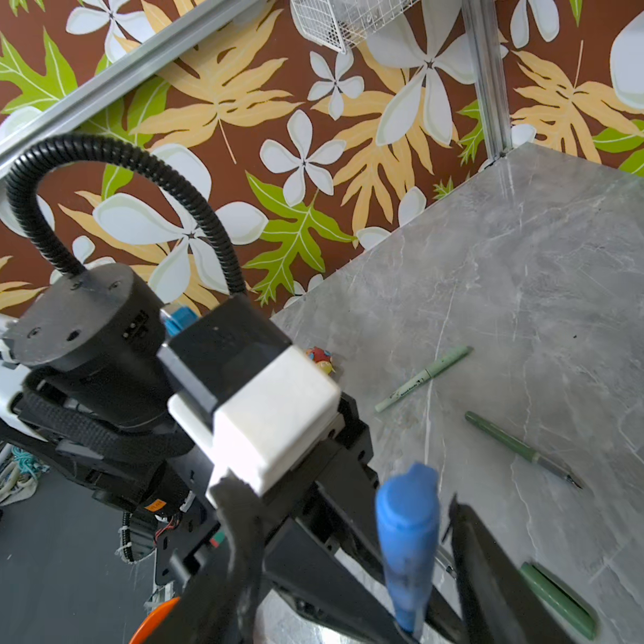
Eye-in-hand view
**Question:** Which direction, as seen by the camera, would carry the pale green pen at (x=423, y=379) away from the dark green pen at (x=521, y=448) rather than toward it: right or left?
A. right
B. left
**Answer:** B

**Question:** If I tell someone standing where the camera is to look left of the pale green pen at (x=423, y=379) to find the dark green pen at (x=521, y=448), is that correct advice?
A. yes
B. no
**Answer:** B

